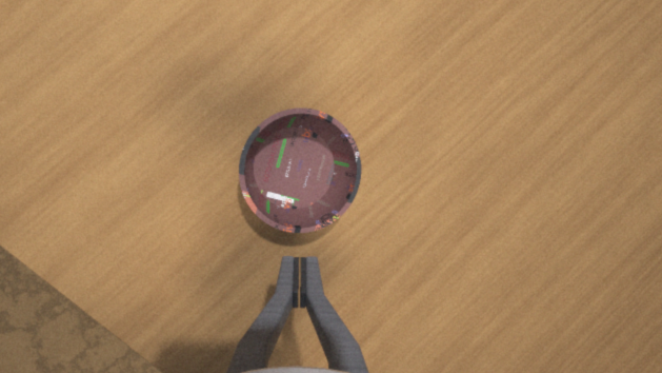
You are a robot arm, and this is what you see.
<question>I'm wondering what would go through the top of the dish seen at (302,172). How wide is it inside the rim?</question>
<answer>7 centimetres</answer>
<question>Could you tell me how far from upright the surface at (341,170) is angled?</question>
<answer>20°</answer>
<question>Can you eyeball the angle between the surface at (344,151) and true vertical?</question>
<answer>13°</answer>
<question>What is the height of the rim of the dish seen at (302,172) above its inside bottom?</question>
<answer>3 centimetres</answer>
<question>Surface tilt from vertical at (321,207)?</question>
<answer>20°</answer>
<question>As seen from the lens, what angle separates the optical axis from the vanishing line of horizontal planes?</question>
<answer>71°</answer>
